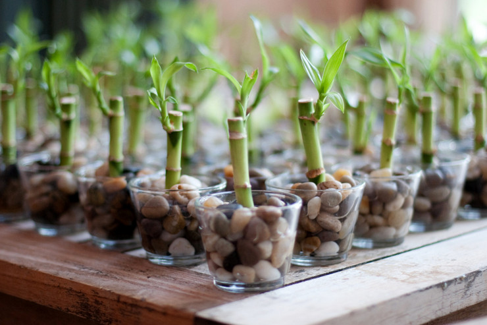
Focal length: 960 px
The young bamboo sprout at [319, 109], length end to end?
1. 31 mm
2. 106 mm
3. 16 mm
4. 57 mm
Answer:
2. 106 mm
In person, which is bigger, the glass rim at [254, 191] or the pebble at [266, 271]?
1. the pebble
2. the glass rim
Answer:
2. the glass rim
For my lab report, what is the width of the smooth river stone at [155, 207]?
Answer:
15 mm
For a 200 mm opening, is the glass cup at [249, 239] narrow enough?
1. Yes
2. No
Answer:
1. Yes
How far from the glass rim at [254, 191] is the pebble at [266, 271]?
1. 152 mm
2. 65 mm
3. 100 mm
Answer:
2. 65 mm
